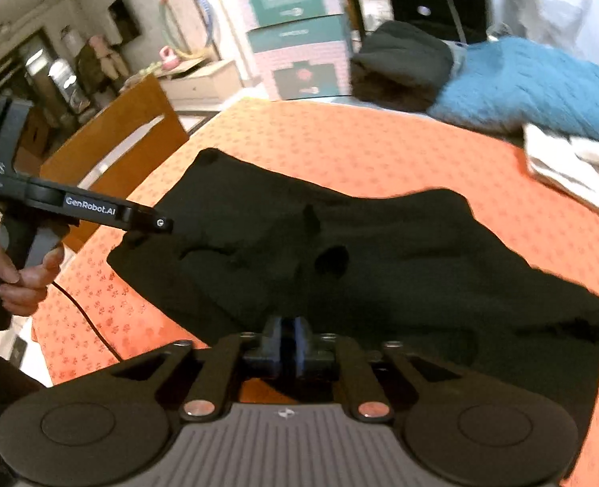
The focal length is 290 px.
From where the picture was taken, pixel x=379, y=124 is about 0.394 meters away.
Pixel x=145, y=393 and pixel x=210, y=310 are 0.211 meters apart.
Relative to the camera, pixel x=145, y=393 sits at a depth of 0.055 meters.
The distance between the lens and pixel x=201, y=344 is 0.248 meters.
Relative to the camera, pixel x=497, y=177 sits at a depth of 0.289 meters.
The distance between the lens and pixel x=112, y=187 is 0.577 meters.
